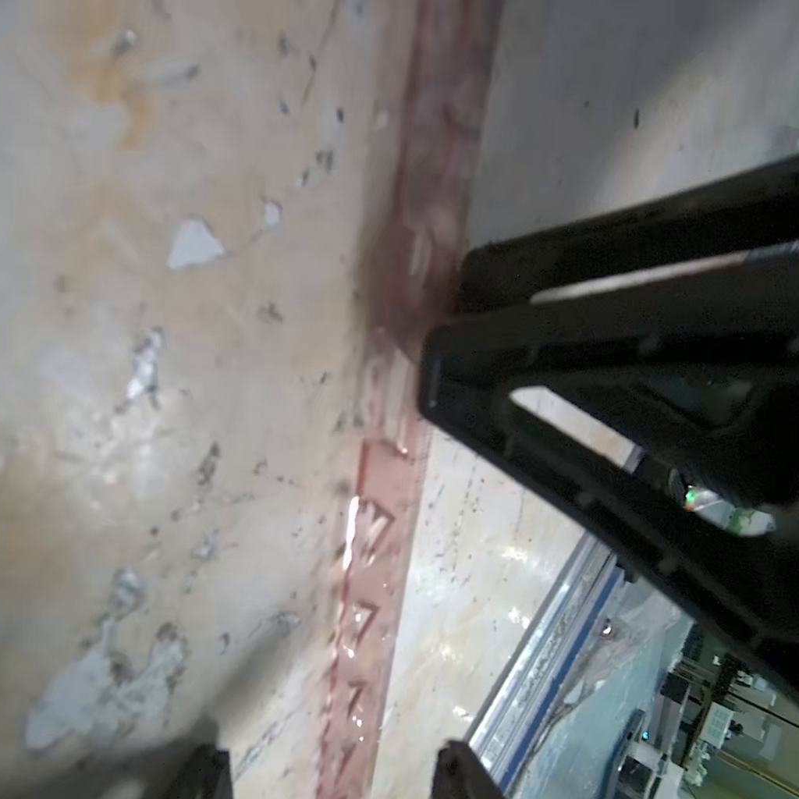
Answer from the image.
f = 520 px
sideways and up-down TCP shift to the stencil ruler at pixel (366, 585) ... 0.6 centimetres to the right / 1.3 centimetres up.
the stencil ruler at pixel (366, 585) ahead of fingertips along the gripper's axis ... 3.3 centimetres.
